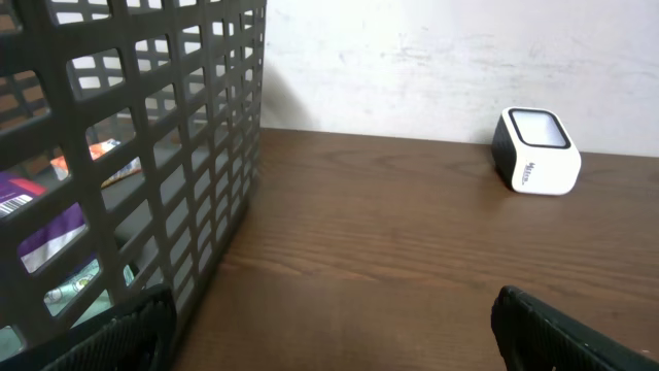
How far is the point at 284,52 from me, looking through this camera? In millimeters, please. 551 mm.
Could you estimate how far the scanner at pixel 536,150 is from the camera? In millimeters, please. 446 mm.
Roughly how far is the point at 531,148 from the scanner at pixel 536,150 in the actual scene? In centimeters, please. 0.7 cm.
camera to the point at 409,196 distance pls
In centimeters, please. 44.7 cm.
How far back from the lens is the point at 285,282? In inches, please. 12.3 in.
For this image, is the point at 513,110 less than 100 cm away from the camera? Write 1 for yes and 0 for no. 1
